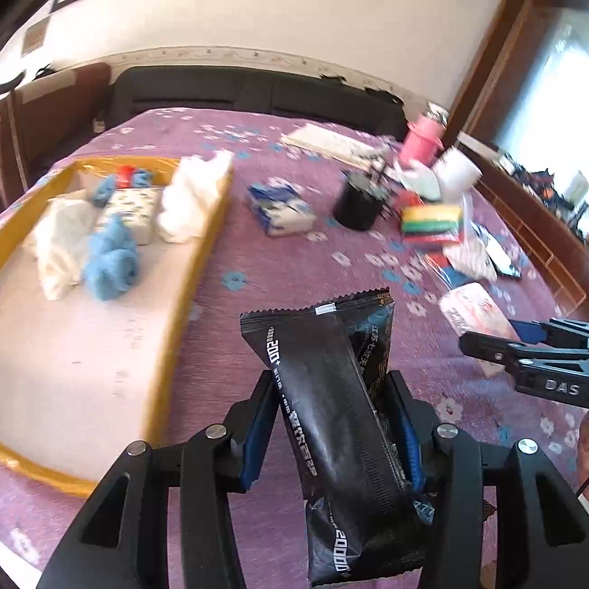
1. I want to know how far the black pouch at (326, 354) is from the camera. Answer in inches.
Looks like 4.1 in.
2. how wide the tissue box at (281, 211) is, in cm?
About 6.1 cm, judging by the image.
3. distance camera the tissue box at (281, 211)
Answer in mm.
Close to 265 mm.
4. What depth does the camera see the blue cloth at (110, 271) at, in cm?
Around 14.3 cm.
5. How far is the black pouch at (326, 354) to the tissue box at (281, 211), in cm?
My estimate is 20.2 cm.
